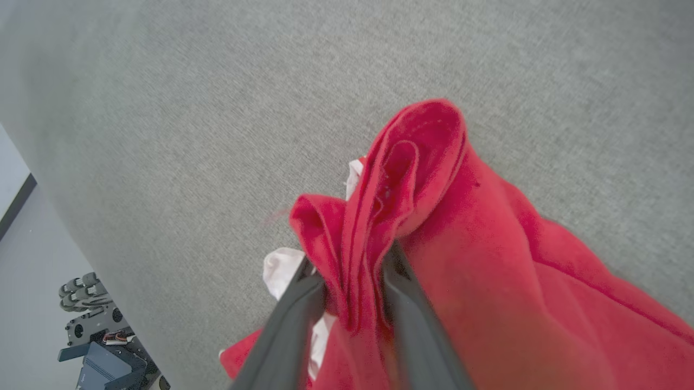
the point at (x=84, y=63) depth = 8.9 inches
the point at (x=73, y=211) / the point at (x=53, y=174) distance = 2.0 inches
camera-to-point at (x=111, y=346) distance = 16.6 inches
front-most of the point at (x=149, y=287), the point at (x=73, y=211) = the point at (x=149, y=287)
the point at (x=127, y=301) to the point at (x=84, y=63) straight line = 8.4 inches
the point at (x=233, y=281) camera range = 6.6 inches
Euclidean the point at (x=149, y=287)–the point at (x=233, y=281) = 3.2 inches
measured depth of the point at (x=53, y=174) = 9.5 inches
